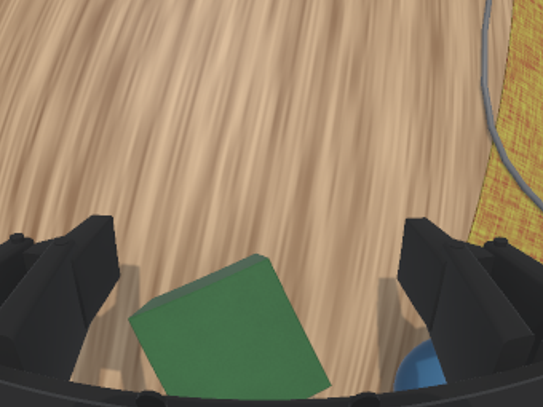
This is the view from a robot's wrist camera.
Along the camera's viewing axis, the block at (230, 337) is 11.8 cm out.
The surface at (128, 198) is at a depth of 16.3 cm.
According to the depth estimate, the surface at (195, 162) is 16.8 cm from the camera.
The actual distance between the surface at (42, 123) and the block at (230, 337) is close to 12.4 cm.
